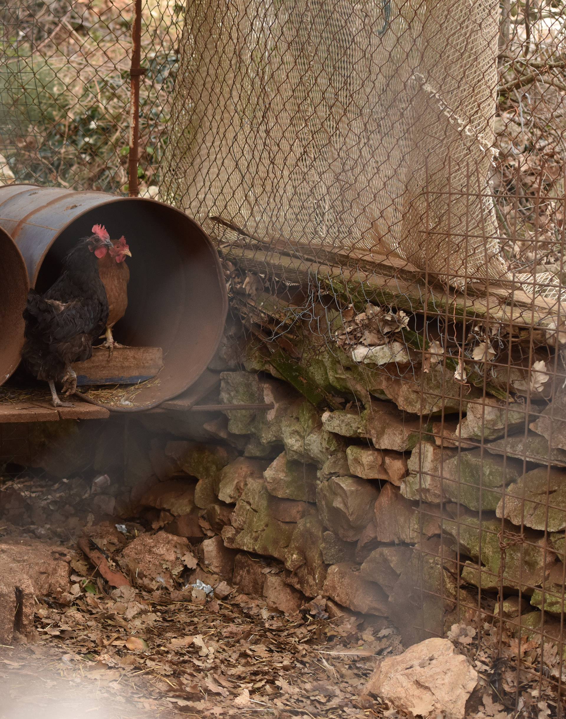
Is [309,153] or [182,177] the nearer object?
[309,153]

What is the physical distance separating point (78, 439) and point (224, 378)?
1461 millimetres

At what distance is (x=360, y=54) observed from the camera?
3.50 metres

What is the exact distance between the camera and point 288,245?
3.92m

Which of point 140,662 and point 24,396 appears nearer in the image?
point 140,662

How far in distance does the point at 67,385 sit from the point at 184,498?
132cm

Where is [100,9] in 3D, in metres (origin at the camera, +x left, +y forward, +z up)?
(2.42, 9.71, 4.63)

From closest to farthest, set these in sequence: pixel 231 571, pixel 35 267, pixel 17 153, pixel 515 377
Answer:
pixel 515 377 < pixel 35 267 < pixel 231 571 < pixel 17 153

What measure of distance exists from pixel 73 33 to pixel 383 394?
293 inches

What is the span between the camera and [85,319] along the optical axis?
3.97 m

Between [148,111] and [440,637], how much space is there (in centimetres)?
426

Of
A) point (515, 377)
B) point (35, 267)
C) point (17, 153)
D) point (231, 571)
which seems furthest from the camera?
point (17, 153)

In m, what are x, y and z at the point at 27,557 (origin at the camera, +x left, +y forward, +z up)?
(1.43, 4.11, -1.11)

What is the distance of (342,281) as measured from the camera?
3623 mm

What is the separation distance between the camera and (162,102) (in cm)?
776

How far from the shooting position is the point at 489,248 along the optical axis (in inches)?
133

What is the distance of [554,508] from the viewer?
2.83 m

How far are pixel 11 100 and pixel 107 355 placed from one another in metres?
3.81

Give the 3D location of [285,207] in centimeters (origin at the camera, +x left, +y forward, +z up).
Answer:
(-1, 397, 82)

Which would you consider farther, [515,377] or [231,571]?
[231,571]

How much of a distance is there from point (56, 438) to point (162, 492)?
3.11ft

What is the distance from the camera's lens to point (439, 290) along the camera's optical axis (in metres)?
3.34

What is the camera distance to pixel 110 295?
14.4ft
